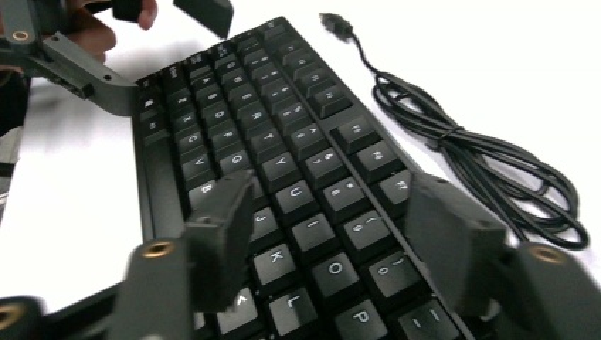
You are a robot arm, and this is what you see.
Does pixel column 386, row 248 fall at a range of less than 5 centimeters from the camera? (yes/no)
no
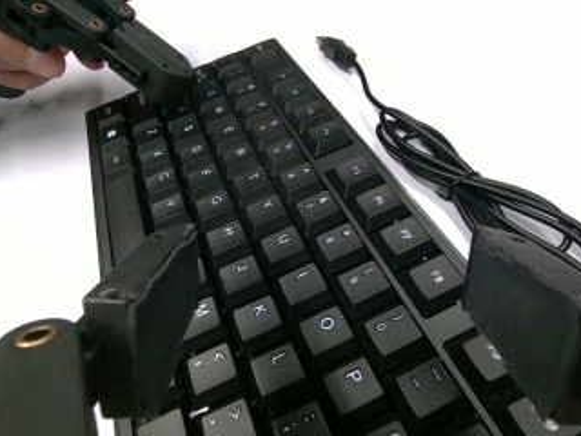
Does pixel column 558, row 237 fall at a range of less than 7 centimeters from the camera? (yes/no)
no
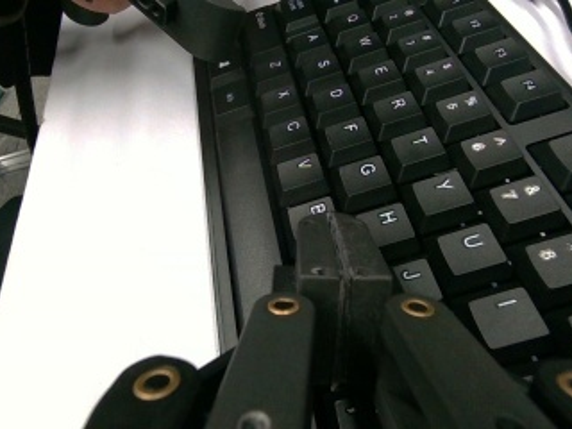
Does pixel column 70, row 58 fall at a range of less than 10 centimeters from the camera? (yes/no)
no
